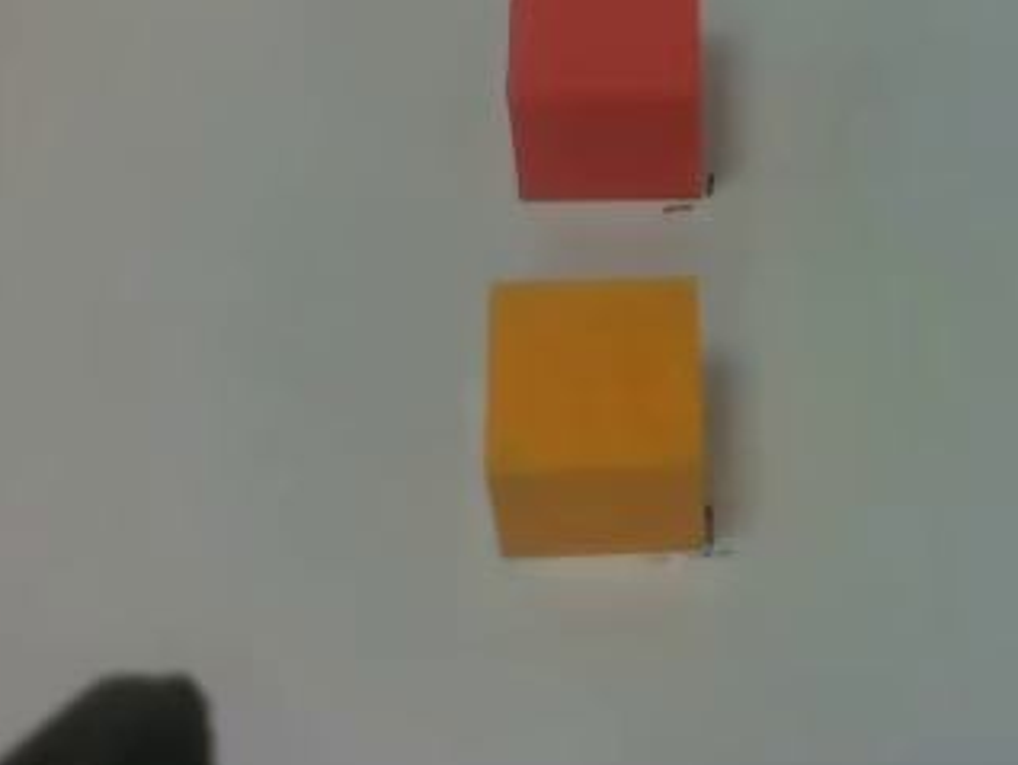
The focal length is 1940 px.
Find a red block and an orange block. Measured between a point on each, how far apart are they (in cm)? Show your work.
Red block: pixel (606, 17), depth ≈ 41.9 cm
Orange block: pixel (597, 472), depth ≈ 36.0 cm
Difference across the image ≈ 9.1 cm
Depth difference = 41.9 - 36.0 = 5.9 cm
Distance = sqrt(difference across the image^2 + depth difference^2) = sqrt(9.1^2 + 5.9^2) = 10.8 cm
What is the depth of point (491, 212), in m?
0.438
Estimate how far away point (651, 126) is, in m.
0.419
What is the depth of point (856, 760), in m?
0.367
